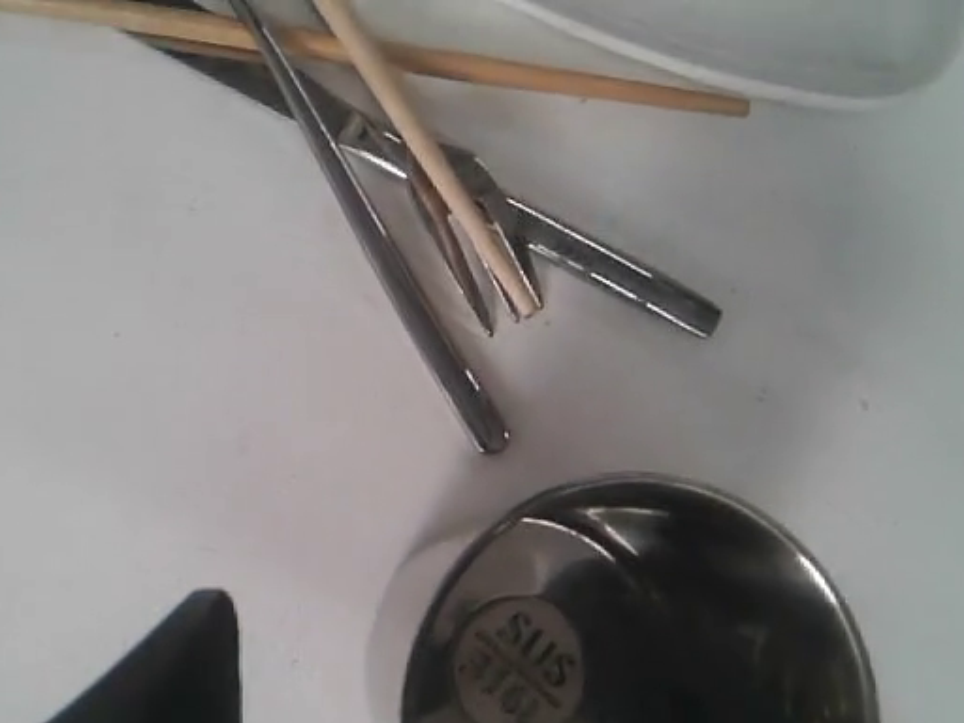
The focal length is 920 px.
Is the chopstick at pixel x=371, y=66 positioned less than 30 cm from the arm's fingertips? Yes.
